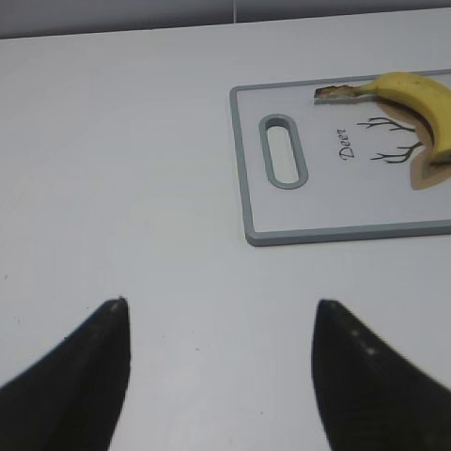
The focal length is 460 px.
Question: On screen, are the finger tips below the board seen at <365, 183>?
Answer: Yes.

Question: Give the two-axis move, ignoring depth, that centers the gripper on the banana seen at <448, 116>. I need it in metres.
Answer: Right by 0.224 m, then up by 0.000 m.

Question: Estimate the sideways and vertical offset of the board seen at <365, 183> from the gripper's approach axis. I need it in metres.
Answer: Right by 0.141 m, then down by 0.058 m.

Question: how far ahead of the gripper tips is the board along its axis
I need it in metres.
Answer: 0.322 m.

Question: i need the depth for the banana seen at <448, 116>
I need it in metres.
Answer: 0.449 m.

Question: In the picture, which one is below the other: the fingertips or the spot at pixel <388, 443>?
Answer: The spot at pixel <388, 443>.

